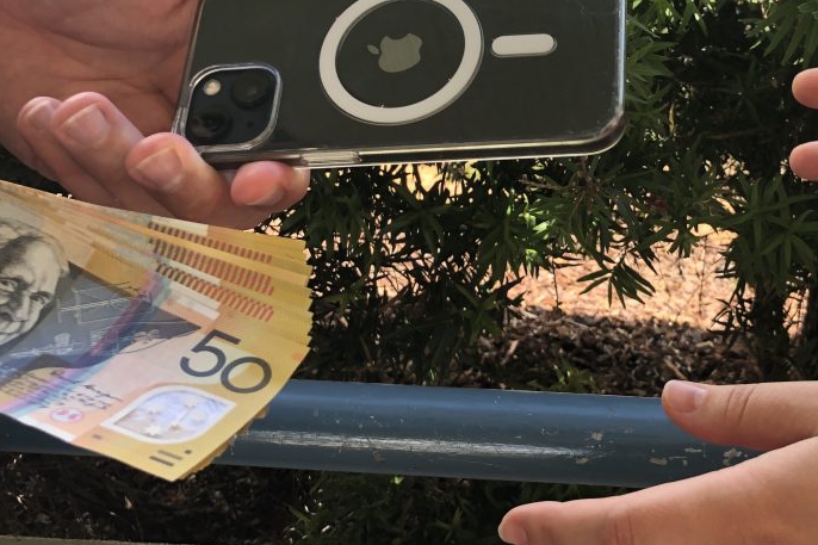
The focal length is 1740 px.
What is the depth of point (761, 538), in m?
0.46
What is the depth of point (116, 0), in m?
0.63
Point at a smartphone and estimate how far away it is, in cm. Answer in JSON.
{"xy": [409, 62], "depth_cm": 58.4}
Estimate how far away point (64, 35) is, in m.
0.64
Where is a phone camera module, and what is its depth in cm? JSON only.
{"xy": [233, 107], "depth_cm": 58.5}
